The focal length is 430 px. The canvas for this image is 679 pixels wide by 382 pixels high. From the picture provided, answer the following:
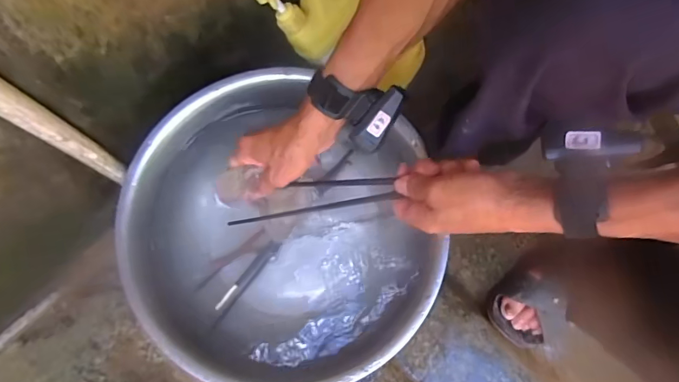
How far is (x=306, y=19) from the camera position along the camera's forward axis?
528mm

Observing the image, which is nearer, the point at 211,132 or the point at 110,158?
the point at 110,158

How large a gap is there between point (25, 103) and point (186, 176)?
0.672 feet

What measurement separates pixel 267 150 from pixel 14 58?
21.8 cm

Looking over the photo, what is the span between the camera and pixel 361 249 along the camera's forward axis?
52.3 cm

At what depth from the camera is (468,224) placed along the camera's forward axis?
372 millimetres

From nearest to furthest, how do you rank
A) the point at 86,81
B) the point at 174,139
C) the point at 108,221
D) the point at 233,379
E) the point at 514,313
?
1. the point at 86,81
2. the point at 233,379
3. the point at 174,139
4. the point at 514,313
5. the point at 108,221

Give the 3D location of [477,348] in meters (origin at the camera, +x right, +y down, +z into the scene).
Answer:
(0.183, 0.209, 0.558)

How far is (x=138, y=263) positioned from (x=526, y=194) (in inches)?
16.96

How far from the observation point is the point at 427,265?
50.4cm

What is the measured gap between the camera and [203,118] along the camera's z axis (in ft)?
1.78

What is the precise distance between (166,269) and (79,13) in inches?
11.53

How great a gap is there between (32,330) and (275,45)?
541mm

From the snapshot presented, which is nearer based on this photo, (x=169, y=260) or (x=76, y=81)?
(x=76, y=81)

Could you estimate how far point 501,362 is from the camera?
555 millimetres

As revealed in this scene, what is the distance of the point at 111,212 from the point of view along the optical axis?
642 mm

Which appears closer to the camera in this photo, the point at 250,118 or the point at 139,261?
the point at 139,261

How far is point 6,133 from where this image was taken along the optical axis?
1.350ft

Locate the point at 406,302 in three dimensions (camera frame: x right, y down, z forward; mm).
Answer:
(79, 130, 495)

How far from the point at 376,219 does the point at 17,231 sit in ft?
1.34

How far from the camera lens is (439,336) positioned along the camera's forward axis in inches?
22.15

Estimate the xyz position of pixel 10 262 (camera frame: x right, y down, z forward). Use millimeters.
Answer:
(-400, 87, 551)

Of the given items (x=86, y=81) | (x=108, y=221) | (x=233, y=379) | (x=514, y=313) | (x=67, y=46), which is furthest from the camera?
(x=108, y=221)
